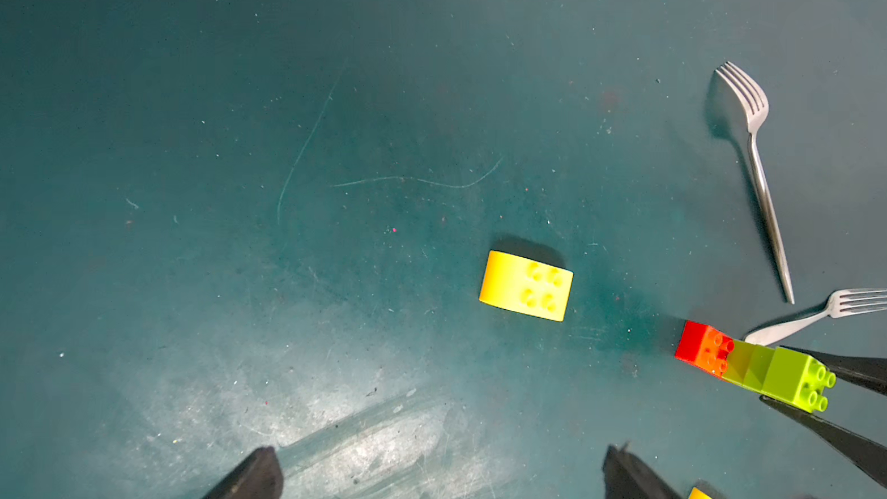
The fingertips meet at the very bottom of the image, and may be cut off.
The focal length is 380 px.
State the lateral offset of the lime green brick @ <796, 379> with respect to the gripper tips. Right by 23 cm.
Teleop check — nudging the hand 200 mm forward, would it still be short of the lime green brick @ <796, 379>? No.
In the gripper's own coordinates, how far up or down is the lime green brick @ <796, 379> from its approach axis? Down by 9 cm.
